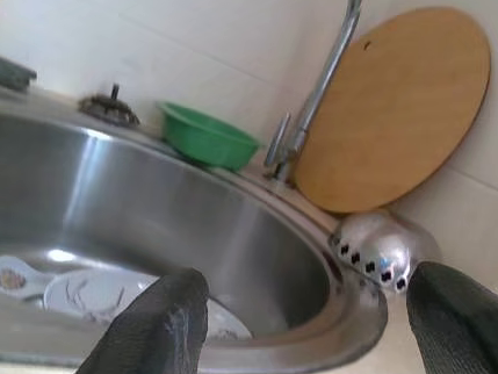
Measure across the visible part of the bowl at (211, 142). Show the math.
Physical size ≈ 11.4 cm
Edge pixels: (164, 121), (250, 159)
Apparent size = √((250 - 164)² + (159 - 121)²) = 94 px
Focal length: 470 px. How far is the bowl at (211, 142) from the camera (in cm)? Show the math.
Distance = focal length · physical size / apparent size = 470 · 11.4 / 94 = 57.0 cm
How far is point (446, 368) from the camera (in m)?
0.081
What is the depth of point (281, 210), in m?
0.543
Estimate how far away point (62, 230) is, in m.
0.530
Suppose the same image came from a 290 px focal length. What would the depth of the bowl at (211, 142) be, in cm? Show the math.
Distance = focal length · physical size / apparent size = 290 · 11.4 / 94 = 35.2 cm
